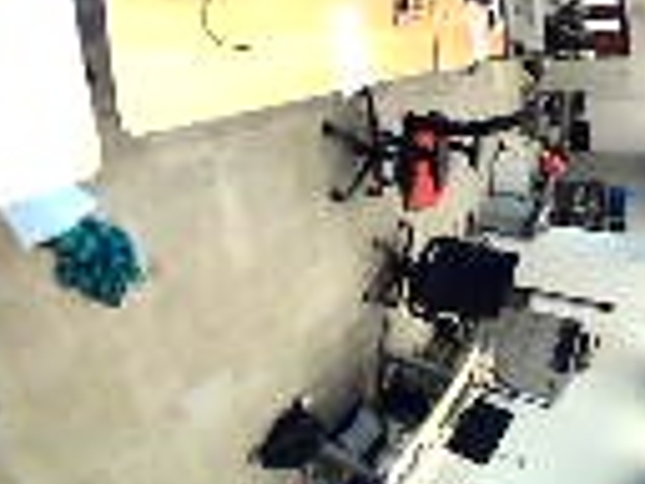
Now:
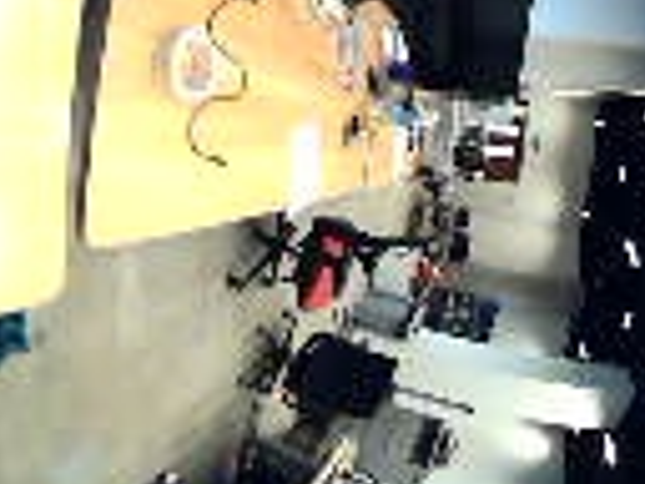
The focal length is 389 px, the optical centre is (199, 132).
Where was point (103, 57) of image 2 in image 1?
out of view
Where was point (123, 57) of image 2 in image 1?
out of view
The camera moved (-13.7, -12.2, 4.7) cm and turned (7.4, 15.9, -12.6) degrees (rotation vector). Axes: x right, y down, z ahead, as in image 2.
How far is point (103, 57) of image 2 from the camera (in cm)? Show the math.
Match in image 1: out of view, so can't triangulate
Depth by eye ≈ 51.3 cm
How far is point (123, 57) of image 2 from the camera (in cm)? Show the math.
Match in image 1: out of view, so can't triangulate
Depth by eye ≈ 53.7 cm
